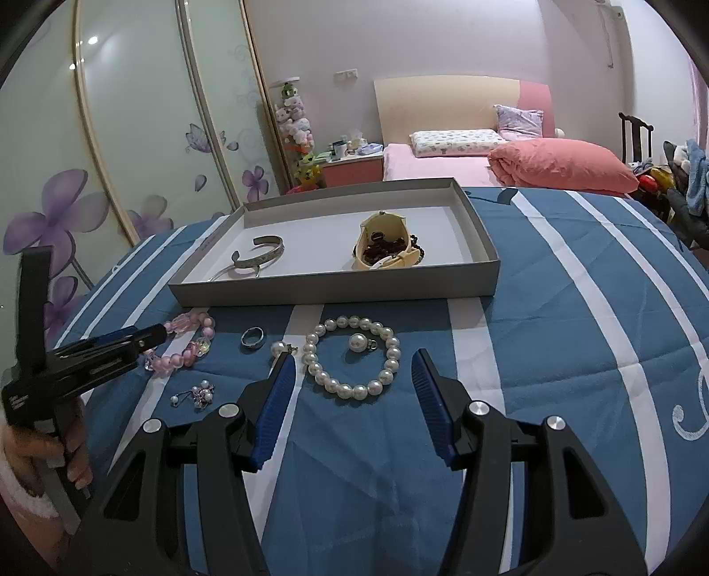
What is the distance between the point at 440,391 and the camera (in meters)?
0.086

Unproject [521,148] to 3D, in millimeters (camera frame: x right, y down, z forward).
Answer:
(734, -611, 922)

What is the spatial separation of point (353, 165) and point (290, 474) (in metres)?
1.981

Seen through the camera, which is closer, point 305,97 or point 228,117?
point 228,117

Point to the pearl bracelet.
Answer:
(352, 361)

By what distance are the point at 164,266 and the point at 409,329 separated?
1.345ft

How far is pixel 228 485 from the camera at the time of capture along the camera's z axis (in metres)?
0.046

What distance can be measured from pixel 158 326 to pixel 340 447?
0.617 ft

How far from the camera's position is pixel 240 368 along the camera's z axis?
0.646 feet

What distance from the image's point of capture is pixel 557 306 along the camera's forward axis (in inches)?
7.13

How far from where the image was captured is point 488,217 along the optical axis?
309mm

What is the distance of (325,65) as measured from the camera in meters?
1.625

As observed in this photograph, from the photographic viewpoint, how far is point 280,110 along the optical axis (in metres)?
1.734

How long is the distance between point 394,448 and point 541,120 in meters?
2.472

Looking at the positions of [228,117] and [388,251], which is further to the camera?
[228,117]

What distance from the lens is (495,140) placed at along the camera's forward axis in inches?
57.18

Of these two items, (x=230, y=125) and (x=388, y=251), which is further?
(x=230, y=125)

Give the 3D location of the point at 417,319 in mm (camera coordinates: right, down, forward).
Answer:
(49, 24, 205)
